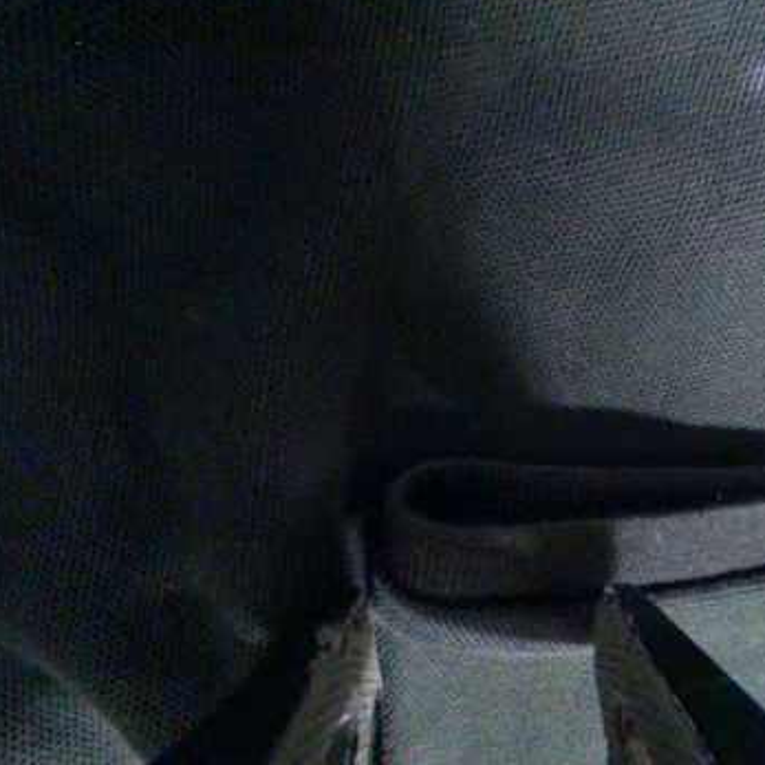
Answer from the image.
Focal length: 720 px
### Left or right: where is the dark fabric at (243, 236) relative to the jaws?
A) left B) right
A) left

### Report the distance the dark fabric at (243, 236) lies ahead of the fingertips along the gripper's heading. A rough figure will do.
1cm

### The dark fabric at (243, 236): how far above or below the gripper axis, as the wrist camera sees it?
A) up by 5cm B) down by 5cm
A) up by 5cm

